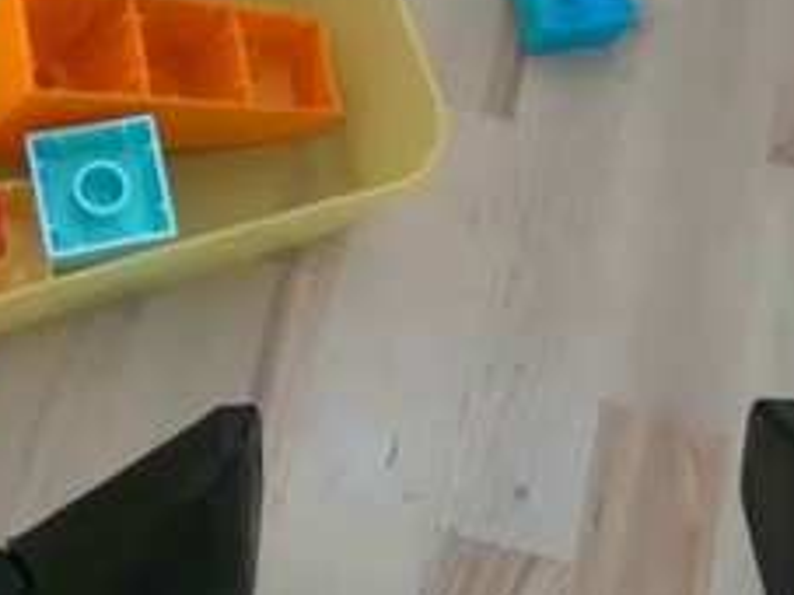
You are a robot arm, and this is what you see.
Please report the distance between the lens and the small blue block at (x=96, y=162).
about 288 millimeters

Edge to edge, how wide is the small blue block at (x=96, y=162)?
about 33 millimeters

